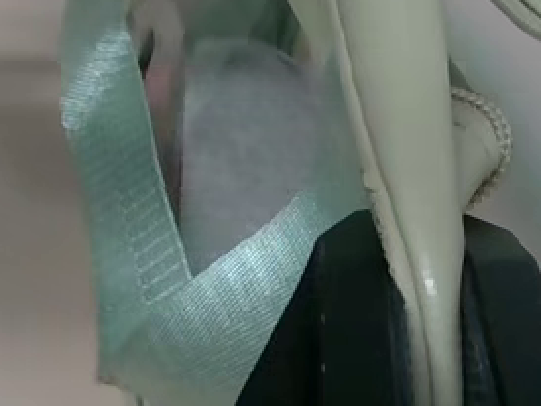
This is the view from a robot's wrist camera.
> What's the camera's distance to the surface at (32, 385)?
0.244 meters
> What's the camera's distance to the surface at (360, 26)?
0.089 meters
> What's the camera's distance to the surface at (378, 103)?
0.083 meters
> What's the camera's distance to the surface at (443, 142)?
0.081 meters
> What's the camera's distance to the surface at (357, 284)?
0.072 meters
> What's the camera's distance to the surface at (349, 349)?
0.065 meters
